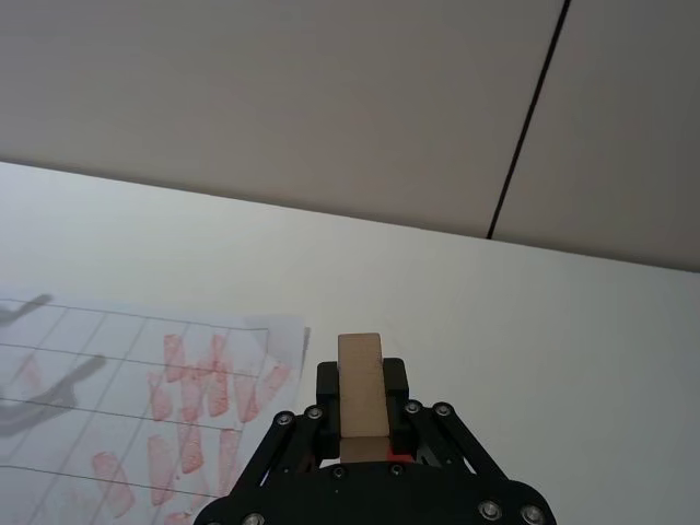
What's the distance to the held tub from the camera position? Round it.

I can't spot any held tub.

Answer this for the image: the spot at [529, 388] closer to the camera than the spot at [421, 190]?

yes

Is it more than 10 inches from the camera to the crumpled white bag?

I can't tell, because I don't see any crumpled white bag.

Quick one: depth of the small wooden block stamp? Round it.

6 inches

